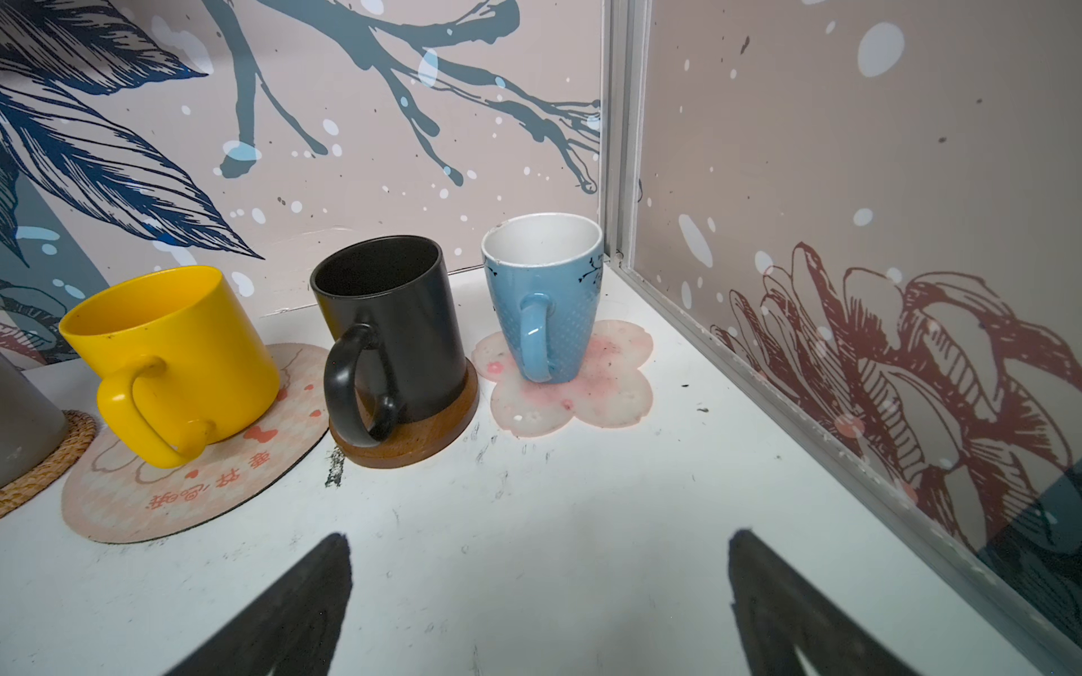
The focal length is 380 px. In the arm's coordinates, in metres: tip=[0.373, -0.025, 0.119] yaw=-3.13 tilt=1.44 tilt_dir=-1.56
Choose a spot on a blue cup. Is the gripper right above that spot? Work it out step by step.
Blue cup: pixel (542, 249)
Spot straight below the gripper: below the picture
Error right in the picture ≈ 0.006 m
Error up in the picture ≈ 0.224 m
Picture right, in the arm's axes = (cos(yaw), sin(yaw)) = (cos(-3.13), sin(-3.13)) = (-1.000, -0.012)
Picture up, in the arm's axes = (-sin(yaw), cos(yaw)) = (0.012, -1.000)
Move = error right * picture right + error up * picture up = 0.006 * (-1.000, -0.012) + 0.224 * (0.012, -1.000) = (-0.003, -0.224) m
New position = tip + move = (0.373, -0.025) + (-0.003, -0.224) = (0.370, -0.249) m
Distance to move = sqrt((-0.003)^2 + (-0.224)^2) = 0.224 m
Lined up (within 0.02 m)? 0.224 >= 0.02, so no
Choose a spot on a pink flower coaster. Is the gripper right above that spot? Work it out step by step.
Pink flower coaster: pixel (606, 395)
Spot straight below the gripper: below the picture
Error right in the picture ≈ 0.050 m
Error up in the picture ≈ 0.160 m
Picture right, in the arm's axes = (cos(yaw), sin(yaw)) = (cos(-3.13), sin(-3.13)) = (-1.000, -0.012)
Picture up, in the arm's axes = (-sin(yaw), cos(yaw)) = (0.012, -1.000)
Move = error right * picture right + error up * picture up = 0.050 * (-1.000, -0.012) + 0.160 * (0.012, -1.000) = (-0.048, -0.161) m
New position = tip + move = (0.373, -0.025) + (-0.048, -0.161) = (0.325, -0.186) m
Distance to move = sqrt((-0.048)^2 + (-0.161)^2) = 0.168 m
Lined up (within 0.02 m)? 0.168 >= 0.02, so no
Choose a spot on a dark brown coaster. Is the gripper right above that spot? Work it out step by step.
Dark brown coaster: pixel (418, 440)
Spot straight below the gripper: below the picture
Error right in the picture ≈ -0.082 m
Error up in the picture ≈ 0.123 m
Picture right, in the arm's axes = (cos(yaw), sin(yaw)) = (cos(-3.13), sin(-3.13)) = (-1.000, -0.012)
Picture up, in the arm's axes = (-sin(yaw), cos(yaw)) = (0.012, -1.000)
Move = error right * picture right + error up * picture up = -0.082 * (-1.000, -0.012) + 0.123 * (0.012, -1.000) = (0.083, -0.122) m
New position = tip + move = (0.373, -0.025) + (0.083, -0.122) = (0.456, -0.147) m
Distance to move = sqrt(0.083^2 + (-0.122)^2) = 0.148 m
Lined up (within 0.02 m)? 0.148 >= 0.02, so no
